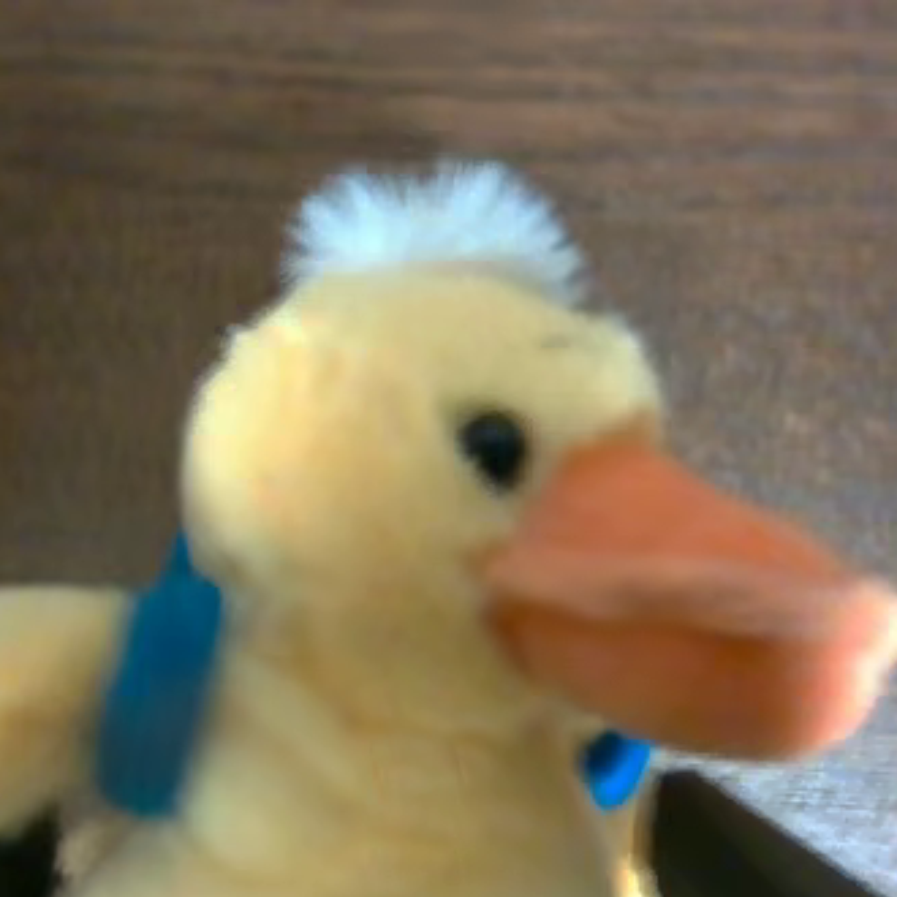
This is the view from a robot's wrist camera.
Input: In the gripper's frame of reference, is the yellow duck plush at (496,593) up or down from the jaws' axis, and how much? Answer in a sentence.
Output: In tool coordinates, the vertical delta from the gripper's pointing axis to the yellow duck plush at (496,593) is 1.2 inches up.
